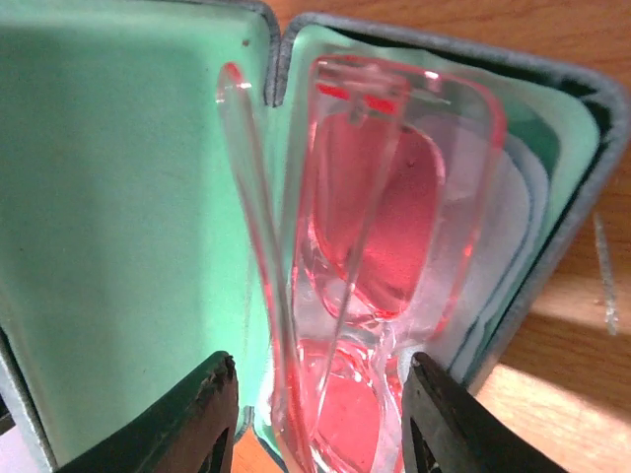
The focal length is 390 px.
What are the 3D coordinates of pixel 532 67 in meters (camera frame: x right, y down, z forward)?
(0.037, -0.029, 0.065)

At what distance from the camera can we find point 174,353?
0.117 meters

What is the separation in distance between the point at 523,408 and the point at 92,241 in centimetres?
10.6

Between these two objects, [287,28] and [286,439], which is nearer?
[287,28]

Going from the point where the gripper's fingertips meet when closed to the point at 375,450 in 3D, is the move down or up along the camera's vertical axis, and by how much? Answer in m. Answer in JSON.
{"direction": "down", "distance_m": 0.039}

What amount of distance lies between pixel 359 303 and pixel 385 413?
0.039 meters

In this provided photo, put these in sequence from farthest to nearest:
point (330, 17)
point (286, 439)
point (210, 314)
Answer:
point (286, 439) → point (210, 314) → point (330, 17)

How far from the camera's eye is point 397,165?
8.6 cm

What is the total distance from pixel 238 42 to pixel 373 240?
0.179 ft

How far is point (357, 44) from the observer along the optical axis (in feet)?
0.271

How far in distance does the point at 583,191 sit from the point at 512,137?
15mm

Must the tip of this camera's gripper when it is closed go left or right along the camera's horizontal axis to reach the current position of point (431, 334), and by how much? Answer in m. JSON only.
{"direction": "right", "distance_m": 0.027}

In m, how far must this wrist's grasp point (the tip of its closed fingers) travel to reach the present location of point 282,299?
0.030

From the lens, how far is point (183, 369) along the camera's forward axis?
0.123m

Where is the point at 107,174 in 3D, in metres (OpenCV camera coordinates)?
(-0.044, -0.013, 0.081)

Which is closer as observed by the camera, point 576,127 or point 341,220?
point 576,127

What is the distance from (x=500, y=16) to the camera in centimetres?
6.7

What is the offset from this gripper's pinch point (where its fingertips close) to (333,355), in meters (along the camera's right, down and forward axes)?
(0.004, 0.005, 0.023)

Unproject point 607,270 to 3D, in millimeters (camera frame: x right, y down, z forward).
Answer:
(53, 6, 69)

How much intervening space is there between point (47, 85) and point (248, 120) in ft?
0.135

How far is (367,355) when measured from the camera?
0.112 metres

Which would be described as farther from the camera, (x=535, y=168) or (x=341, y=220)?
(x=341, y=220)

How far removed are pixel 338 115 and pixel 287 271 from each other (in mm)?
49

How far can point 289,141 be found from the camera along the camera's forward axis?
0.326ft

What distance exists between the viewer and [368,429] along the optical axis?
126 millimetres

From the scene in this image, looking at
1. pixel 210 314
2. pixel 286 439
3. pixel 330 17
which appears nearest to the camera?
pixel 330 17

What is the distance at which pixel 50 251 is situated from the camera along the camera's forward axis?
81mm
